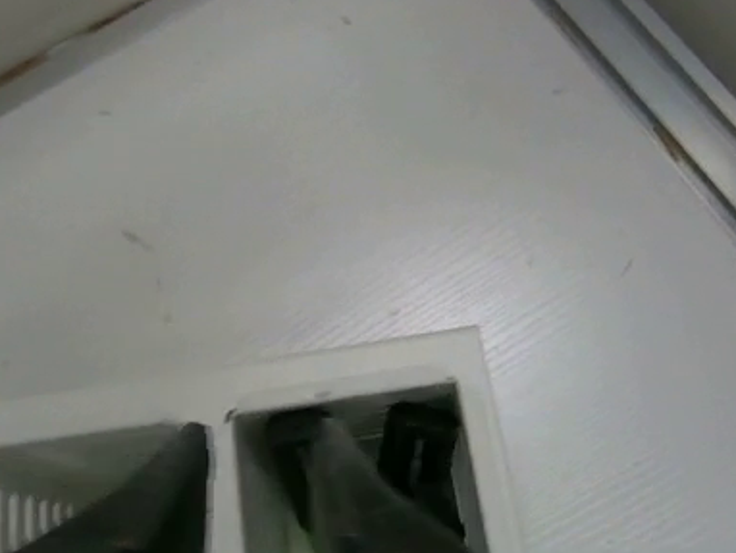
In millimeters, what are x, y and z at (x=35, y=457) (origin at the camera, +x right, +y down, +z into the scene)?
(-117, 63, 253)

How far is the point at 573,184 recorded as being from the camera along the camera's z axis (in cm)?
40.4

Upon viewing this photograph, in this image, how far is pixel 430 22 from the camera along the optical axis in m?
0.445

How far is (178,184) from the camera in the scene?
41.8 centimetres

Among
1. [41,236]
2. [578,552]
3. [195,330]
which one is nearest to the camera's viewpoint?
[578,552]

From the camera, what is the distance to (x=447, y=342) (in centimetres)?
24.6

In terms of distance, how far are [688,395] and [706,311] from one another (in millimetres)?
43

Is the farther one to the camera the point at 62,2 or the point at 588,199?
the point at 62,2

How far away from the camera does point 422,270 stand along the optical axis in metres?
0.391

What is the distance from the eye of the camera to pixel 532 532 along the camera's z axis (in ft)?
1.128

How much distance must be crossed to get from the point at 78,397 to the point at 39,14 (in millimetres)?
299

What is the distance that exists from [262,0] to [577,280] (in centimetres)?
24.3

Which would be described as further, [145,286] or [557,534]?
[145,286]

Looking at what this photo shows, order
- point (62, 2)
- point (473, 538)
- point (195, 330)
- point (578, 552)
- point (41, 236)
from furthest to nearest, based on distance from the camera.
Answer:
point (62, 2), point (41, 236), point (195, 330), point (578, 552), point (473, 538)

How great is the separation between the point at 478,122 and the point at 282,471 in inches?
9.42

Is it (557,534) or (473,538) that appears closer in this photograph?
(473,538)

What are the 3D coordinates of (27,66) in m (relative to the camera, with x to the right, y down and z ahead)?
(-0.210, -0.130, 0.460)

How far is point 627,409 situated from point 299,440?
0.614 feet

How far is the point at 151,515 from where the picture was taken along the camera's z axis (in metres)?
0.091

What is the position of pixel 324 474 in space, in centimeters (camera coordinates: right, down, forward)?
(-0.6, 2.9, 11.1)

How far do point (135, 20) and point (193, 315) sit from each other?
0.645ft

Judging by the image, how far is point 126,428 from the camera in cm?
24.2

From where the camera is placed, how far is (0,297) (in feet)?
1.311
